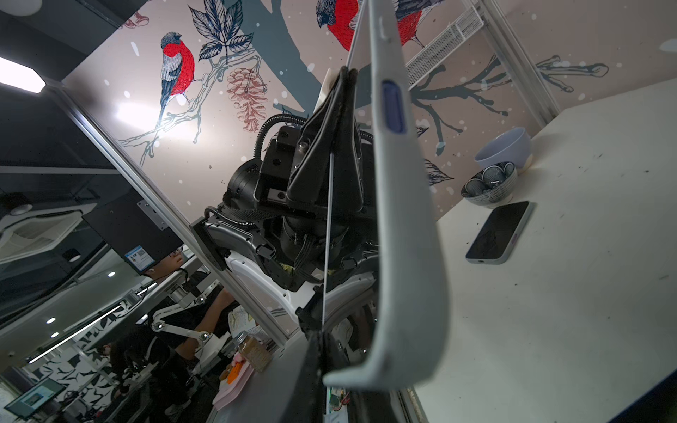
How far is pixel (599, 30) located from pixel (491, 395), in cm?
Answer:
Looks like 71.8 centimetres.
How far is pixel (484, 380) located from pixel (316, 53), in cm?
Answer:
Looks like 75.3 centimetres.
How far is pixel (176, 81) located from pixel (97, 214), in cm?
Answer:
Looks like 44.7 centimetres.
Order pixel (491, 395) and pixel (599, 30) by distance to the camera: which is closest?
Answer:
Pixel (491, 395), I think.
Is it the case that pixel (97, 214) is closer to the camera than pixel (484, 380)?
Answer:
no
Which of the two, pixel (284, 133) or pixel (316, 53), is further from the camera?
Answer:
Pixel (316, 53), it's more distant.
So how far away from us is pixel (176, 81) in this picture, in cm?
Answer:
Pixel (176, 81) sits about 65.8 centimetres away.
